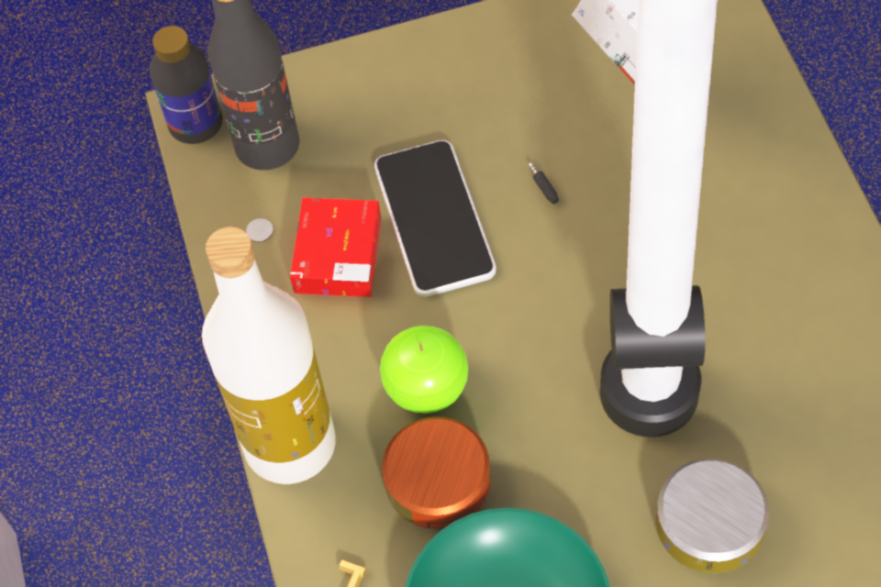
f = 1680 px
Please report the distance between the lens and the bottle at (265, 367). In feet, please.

approximately 3.9ft

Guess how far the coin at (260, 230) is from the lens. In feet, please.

approximately 4.8ft

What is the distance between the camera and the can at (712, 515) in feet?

approximately 4.2ft

